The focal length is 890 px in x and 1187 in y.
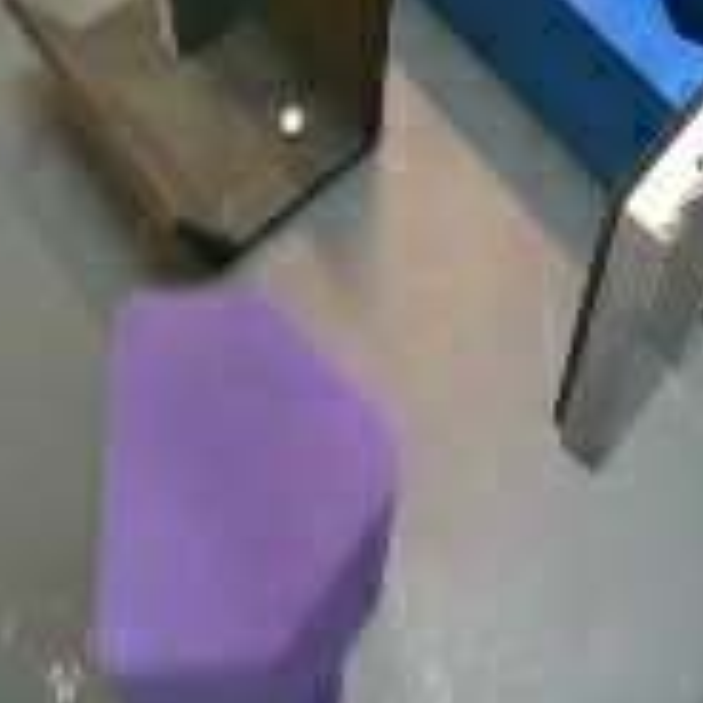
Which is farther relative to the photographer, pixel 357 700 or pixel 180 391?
pixel 357 700

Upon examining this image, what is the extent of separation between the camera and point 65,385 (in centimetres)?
32.8

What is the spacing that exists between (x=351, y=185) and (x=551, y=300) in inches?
3.55

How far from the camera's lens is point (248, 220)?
1.172ft

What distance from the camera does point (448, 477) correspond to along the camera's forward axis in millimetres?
320

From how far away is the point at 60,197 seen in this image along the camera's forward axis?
366 mm

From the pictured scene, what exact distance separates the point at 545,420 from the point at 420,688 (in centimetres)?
9.2

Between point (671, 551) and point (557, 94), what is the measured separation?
0.510 feet

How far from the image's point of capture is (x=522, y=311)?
1.159 feet

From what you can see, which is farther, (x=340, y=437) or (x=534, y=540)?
(x=534, y=540)

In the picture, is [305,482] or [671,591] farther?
[671,591]

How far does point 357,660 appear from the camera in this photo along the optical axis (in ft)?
0.951

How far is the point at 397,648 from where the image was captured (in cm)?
29.2

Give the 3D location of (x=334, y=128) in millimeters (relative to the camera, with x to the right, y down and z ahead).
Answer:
(-7, -71, 380)

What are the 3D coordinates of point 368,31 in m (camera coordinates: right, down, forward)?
(0.007, -0.094, 0.349)

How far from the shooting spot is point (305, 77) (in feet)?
1.289

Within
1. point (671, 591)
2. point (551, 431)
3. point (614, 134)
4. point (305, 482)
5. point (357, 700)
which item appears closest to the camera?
point (305, 482)

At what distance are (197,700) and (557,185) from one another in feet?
0.936

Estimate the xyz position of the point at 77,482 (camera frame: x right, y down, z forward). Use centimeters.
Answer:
(-9.6, 3.5, 31.1)

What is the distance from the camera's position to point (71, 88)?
0.342 metres

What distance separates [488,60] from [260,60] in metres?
0.104

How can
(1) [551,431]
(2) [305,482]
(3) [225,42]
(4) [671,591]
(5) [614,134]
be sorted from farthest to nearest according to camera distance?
(3) [225,42], (5) [614,134], (1) [551,431], (4) [671,591], (2) [305,482]

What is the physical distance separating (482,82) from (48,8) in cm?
20.3
